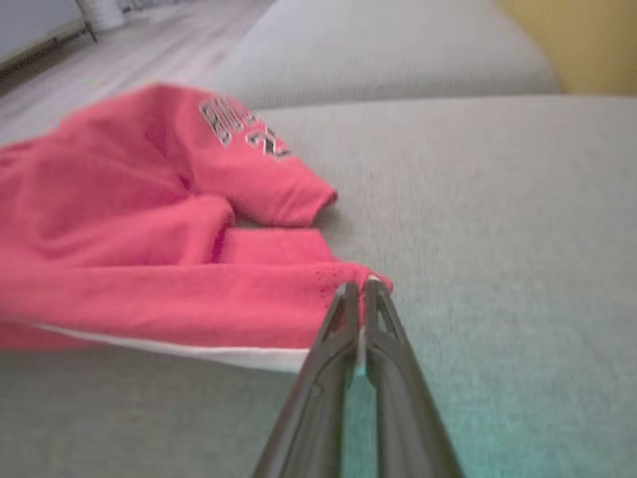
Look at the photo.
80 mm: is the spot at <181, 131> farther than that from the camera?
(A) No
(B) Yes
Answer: B
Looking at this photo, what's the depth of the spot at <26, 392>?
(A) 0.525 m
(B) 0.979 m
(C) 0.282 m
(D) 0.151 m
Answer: D
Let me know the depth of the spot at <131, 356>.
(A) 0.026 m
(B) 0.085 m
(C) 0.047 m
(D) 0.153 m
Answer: D
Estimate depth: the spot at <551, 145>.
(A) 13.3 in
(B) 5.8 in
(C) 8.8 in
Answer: C
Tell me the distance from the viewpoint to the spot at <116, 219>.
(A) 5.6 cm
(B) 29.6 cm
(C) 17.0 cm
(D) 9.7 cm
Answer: C
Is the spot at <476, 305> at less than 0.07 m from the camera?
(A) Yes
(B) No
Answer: B
